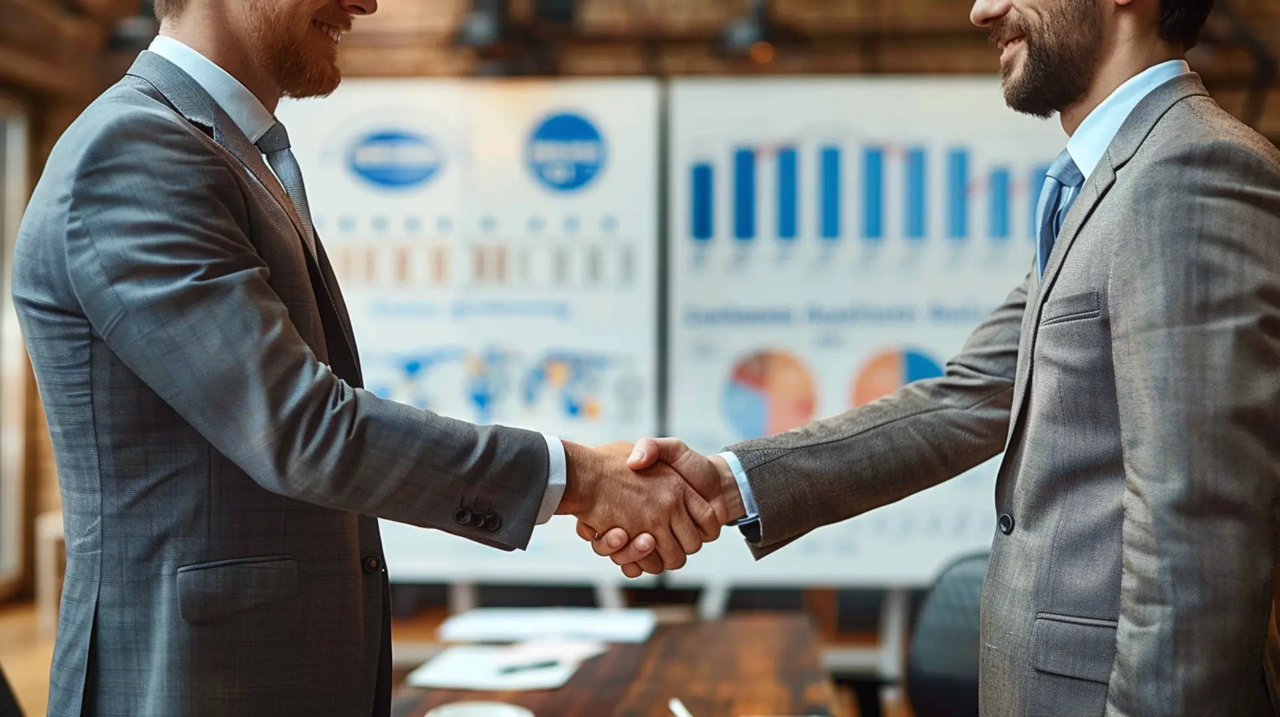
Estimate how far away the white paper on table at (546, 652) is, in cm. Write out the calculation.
Opposite edges: (506, 656), (605, 649)
Physical size ≈ 21.4 cm
Size in pixels = sqrt((605 - 506)^2 + (656 - 649)^2) = 99 px
Focal length ≈ 1200 px
Depth = focal length * physical size / size in pixels = 1200 * 21.4 / 99 = 259.4 cm
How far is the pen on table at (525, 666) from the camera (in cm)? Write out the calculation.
Opposite edges: (498, 670), (560, 662)
Physical size ≈ 12.7 cm
Size in pixels = sqrt((560 - 498)^2 + (670 - 662)^2) = 63 px
Depth = focal length * physical size / size in pixels = 1200 * 12.7 / 63 = 241.9 cm
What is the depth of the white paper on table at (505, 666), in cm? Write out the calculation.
Opposite edges: (422, 664), (574, 672)
Physical size ≈ 30.3 cm
Size in pixels = sqrt((574 - 422)^2 + (672 - 664)^2) = 152 px
Depth = focal length * physical size / size in pixels = 1200 * 30.3 / 152 = 239.2 cm
